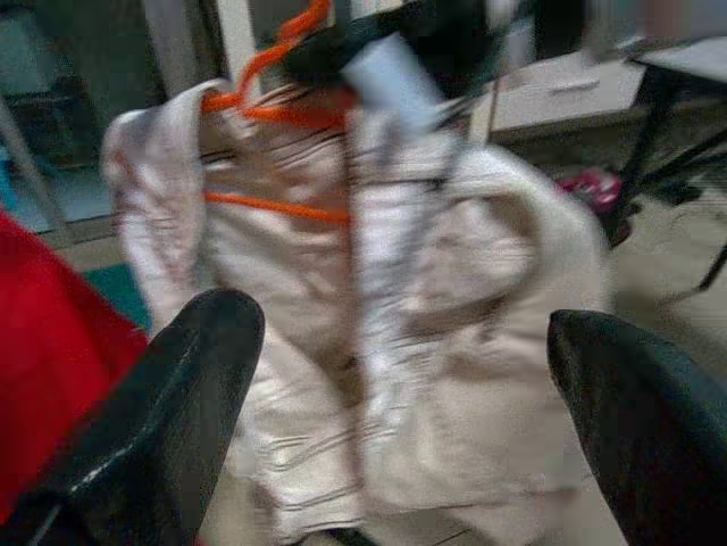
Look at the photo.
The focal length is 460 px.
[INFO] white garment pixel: (398, 342)
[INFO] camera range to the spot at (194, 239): 325 millimeters
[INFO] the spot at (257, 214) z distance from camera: 322 millimeters
